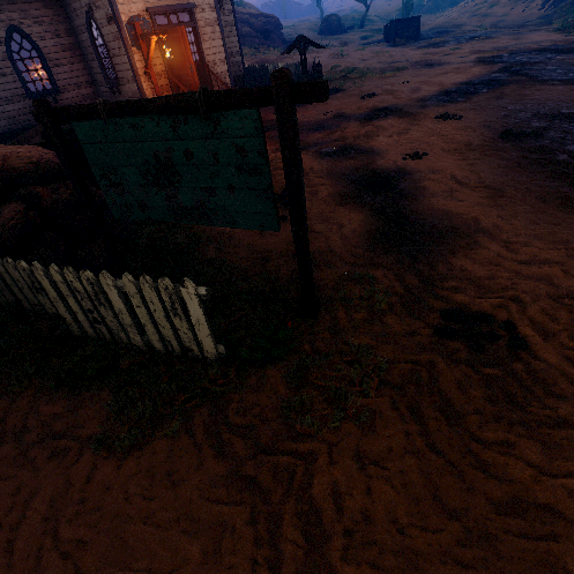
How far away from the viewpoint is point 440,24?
131 ft

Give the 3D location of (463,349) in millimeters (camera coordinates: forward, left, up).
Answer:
(3439, -1670, -596)

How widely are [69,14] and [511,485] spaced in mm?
19089

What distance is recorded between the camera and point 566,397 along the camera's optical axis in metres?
2.89

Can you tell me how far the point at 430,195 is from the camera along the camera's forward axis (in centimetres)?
642

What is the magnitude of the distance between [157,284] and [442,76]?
17804 mm

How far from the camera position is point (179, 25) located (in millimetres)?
13573

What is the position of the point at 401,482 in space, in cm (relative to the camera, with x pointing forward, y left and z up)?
(252, -81, -138)

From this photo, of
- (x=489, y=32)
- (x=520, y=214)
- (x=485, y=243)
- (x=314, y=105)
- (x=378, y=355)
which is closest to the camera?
(x=378, y=355)

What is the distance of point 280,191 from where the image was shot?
24.2ft

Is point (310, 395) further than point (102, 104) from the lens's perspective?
No

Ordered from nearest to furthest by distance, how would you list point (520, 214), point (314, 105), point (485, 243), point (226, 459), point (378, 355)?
point (226, 459) → point (378, 355) → point (485, 243) → point (520, 214) → point (314, 105)

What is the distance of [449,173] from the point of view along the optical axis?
7120mm

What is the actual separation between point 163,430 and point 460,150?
8.13 metres

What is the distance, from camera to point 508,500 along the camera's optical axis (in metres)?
2.33

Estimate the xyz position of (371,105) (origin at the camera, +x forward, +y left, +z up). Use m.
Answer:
(13.56, -3.05, 6.47)

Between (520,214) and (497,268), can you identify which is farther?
(520,214)

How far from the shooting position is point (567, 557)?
6.64ft

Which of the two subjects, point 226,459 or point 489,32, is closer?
point 226,459

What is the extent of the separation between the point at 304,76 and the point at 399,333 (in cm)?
1642

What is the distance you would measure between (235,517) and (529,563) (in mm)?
1812

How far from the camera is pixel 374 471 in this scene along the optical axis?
8.47 ft

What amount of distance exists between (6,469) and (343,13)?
83.7 m
